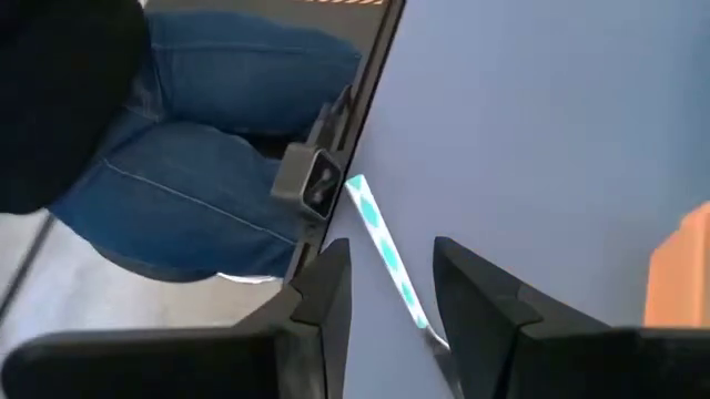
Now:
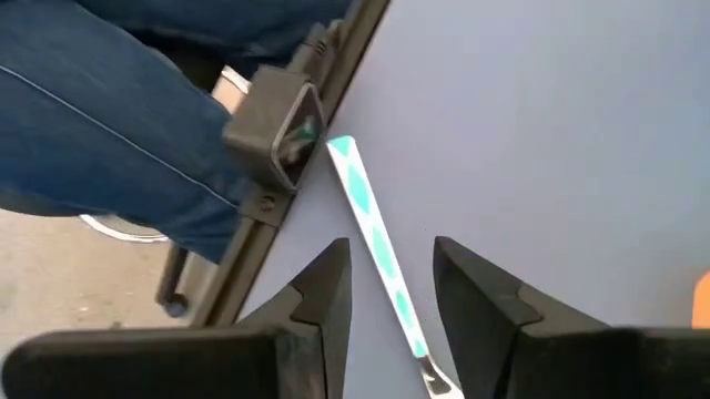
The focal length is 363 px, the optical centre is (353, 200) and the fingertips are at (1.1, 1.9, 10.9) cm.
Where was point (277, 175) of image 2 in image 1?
[310, 213]
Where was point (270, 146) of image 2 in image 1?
[298, 196]
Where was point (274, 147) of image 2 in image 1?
[301, 197]
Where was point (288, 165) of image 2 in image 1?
[316, 205]
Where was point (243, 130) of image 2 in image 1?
[282, 188]
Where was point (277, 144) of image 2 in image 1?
[302, 194]
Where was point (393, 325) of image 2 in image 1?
[401, 305]
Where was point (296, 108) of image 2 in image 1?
[312, 168]
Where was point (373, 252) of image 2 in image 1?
[383, 255]
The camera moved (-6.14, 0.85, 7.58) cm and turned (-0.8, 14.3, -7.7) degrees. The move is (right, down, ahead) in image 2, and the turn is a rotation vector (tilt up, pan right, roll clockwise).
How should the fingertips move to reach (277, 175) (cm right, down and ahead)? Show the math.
In image 1: (310, 213)
Lens distortion: small
Corrected for the turn = (310, 213) rotated by (0.8, -14.3, 7.7) degrees = (212, 196)
Disparity in x = 212 - 277 = -65 px
Pixels from centre = 212 - 353 = -141 px
Depth = (focal length * move right - pixels from centre * move ahead) / disparity = (363 * (-6.14) - (-141) * 7.58) / (-65) = (-2228.82 - (-1068.78)) / (-65) = -1160.04 / (-65) = 17.8 cm
Right of the camera = (x - centre x) * depth / focal length = (277 - 353) * 17.8 / 363 = -3.7 cm
Down from the camera = (y - centre y) * depth / focal length = (175 - 200) * 17.8 / 363 = -1.2 cm
From the fingertips = (right, down, depth) - fingertips = (-3.7, -1.2, 17.8) - (1.1, 1.9, 10.9) = (-4.8, -3.1, 6.9) cm
Would the fingertips close on that exact spot? no
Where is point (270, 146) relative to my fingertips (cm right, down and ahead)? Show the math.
In image 1: (298, 196)
Lens distortion: small
Corrected for the turn = (298, 196) rotated by (0.8, -14.3, 7.7) degrees = (201, 176)
Disparity in x = 201 - 270 = -69 px
Pixels from centre = 201 - 353 = -152 px
Depth = (focal length * move right - pixels from centre * move ahead) / disparity = (363 * (-6.14) - (-152) * 7.58) / (-69) = (-2228.82 - (-1152.16)) / (-69) = -1076.66 / (-69) = 15.6 cm
Right of the camera = (x - centre x) * depth / focal length = (270 - 353) * 15.6 / 363 = -3.6 cm
Down from the camera = (y - centre y) * depth / focal length = (146 - 200) * 15.6 / 363 = -2.3 cm
From the fingertips = (right, down, depth) - fingertips = (-3.6, -2.3, 15.6) - (1.1, 1.9, 10.9) = (-4.7, -4.2, 4.7) cm
Would the fingertips close on that exact spot? no
